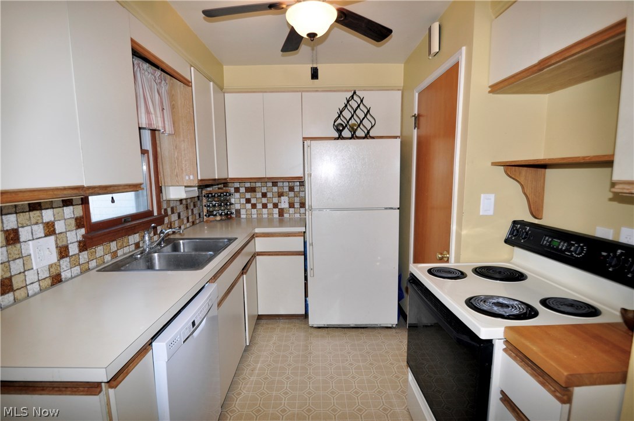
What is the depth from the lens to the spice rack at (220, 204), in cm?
330.8
